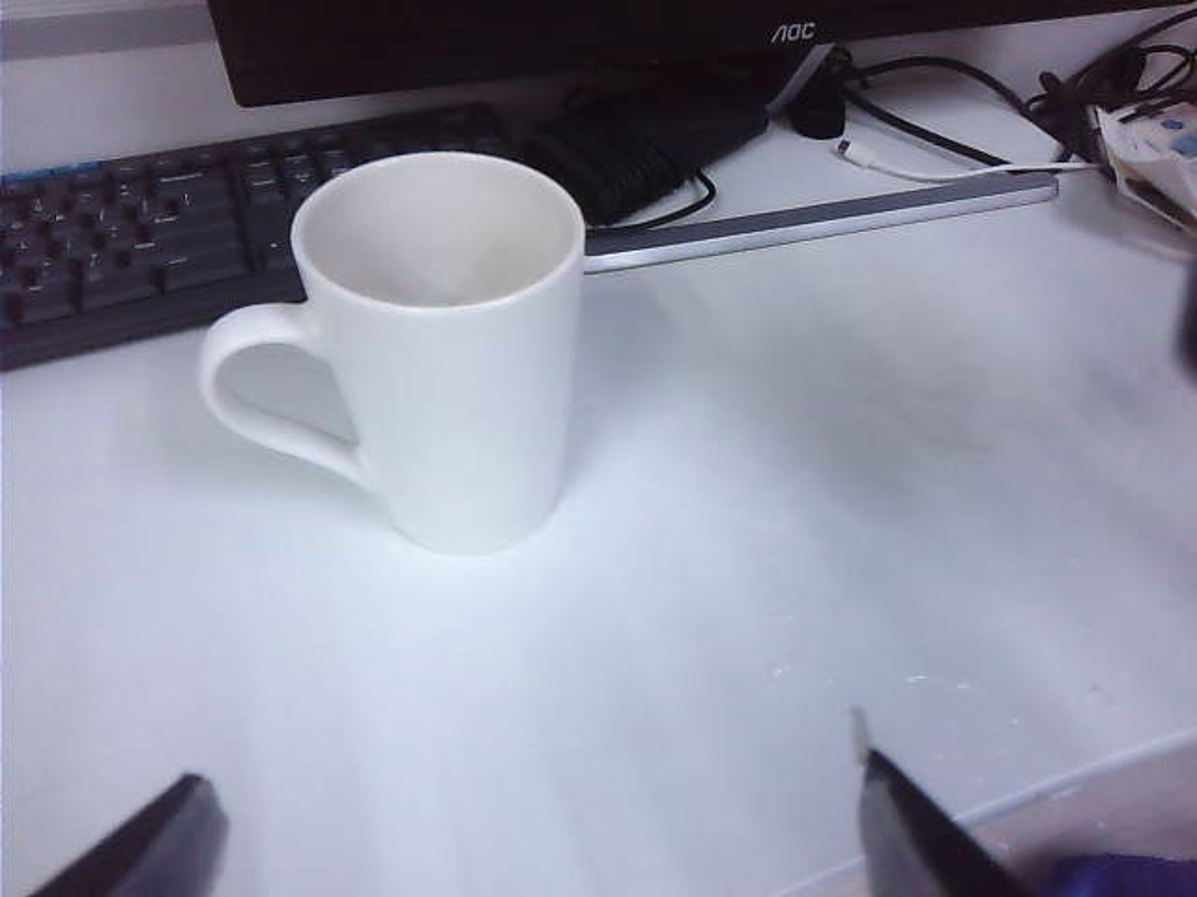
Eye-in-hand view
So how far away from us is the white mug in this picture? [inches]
12.2 inches
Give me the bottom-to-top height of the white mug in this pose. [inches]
4.9 inches
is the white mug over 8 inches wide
no
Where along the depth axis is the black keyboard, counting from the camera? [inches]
15.5 inches
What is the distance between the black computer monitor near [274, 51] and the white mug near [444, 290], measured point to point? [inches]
5.8 inches
